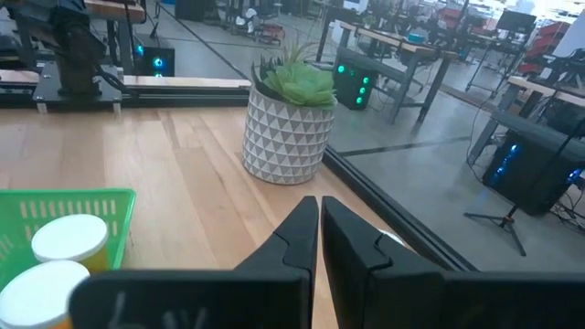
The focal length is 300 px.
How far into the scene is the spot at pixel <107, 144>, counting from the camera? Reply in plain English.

1.5 feet from the camera.

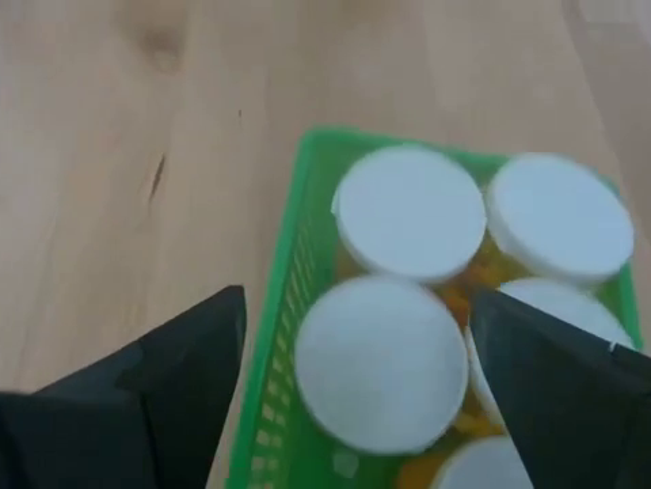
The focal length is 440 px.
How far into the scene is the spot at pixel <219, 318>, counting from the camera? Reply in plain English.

0.3 feet from the camera.

